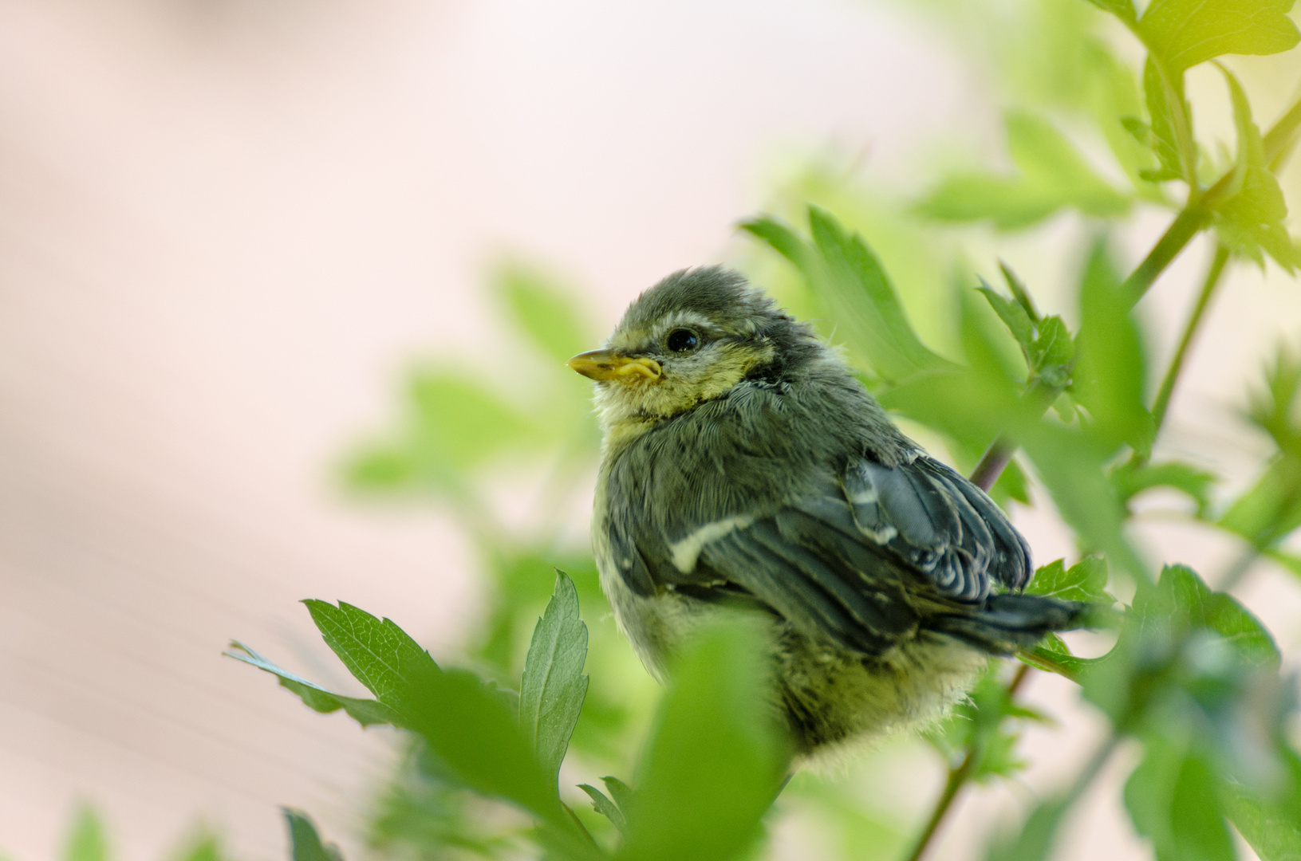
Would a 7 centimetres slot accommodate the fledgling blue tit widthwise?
Yes.
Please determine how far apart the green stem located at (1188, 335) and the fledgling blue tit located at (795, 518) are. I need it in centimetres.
5.3
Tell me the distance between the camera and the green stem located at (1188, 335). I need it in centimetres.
15.1
